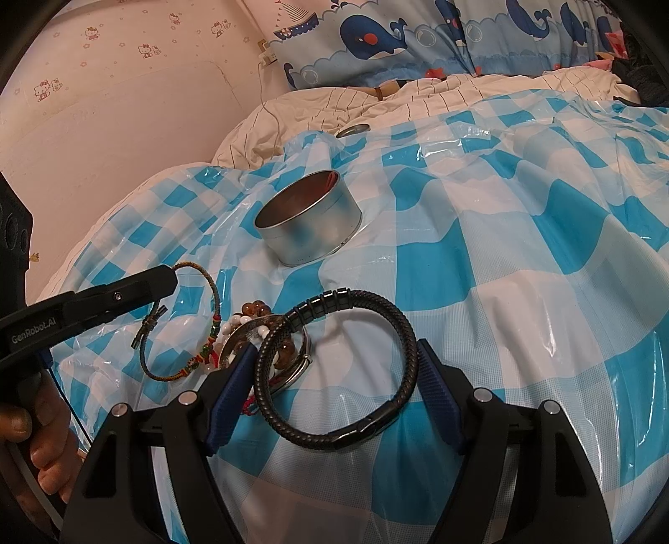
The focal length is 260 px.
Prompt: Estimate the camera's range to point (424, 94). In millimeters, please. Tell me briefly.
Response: Point (424, 94) has a depth from the camera of 625 mm.

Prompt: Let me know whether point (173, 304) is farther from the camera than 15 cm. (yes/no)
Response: yes

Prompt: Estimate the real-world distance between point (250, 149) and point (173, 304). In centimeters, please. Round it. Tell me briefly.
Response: Going straight from point (250, 149) to point (173, 304) covers 59 cm.

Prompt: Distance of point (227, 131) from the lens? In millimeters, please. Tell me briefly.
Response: From the lens, point (227, 131) is about 942 mm away.

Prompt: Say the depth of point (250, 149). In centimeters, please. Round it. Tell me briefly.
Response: From where the picture was taken, point (250, 149) is about 70 cm away.

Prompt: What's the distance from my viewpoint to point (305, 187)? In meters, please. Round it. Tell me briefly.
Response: The camera is separated from point (305, 187) by 0.28 m.

